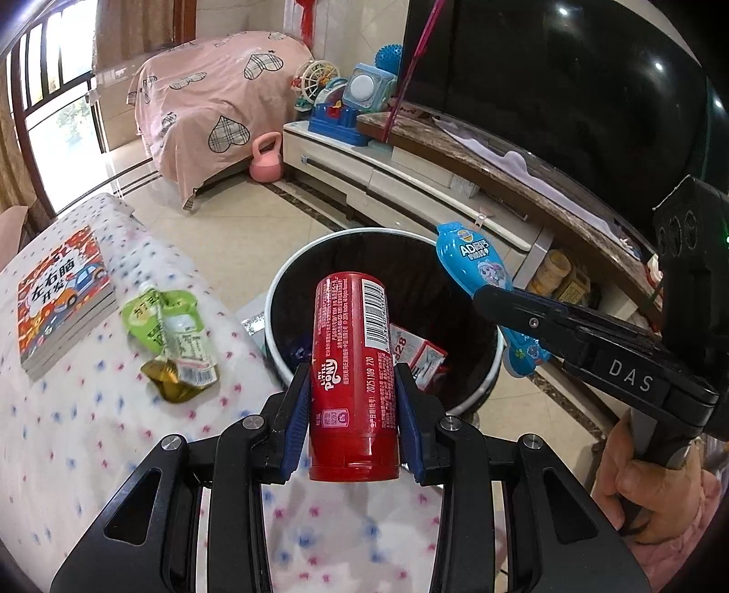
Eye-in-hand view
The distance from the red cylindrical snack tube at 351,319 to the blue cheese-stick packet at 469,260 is 8.2 cm.
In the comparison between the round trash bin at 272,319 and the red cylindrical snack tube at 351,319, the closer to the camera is the red cylindrical snack tube.
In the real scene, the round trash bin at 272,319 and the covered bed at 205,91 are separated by 142.6 cm, point to point.
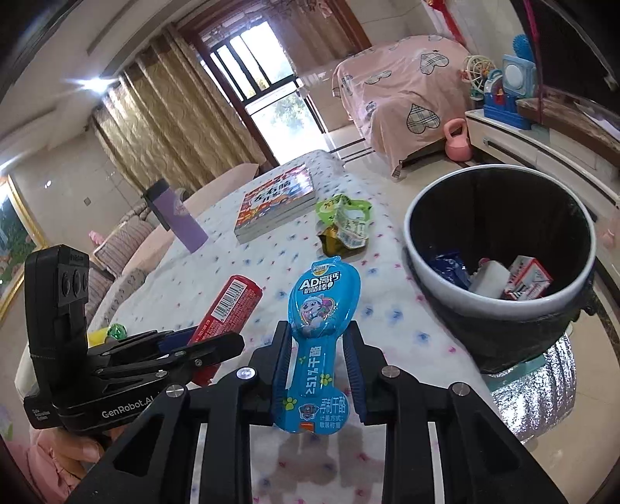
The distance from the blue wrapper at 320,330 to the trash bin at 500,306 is 11.6 cm.
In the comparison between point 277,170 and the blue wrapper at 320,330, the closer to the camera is the blue wrapper at 320,330.
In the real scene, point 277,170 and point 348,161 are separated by 144.4 cm, point to point.
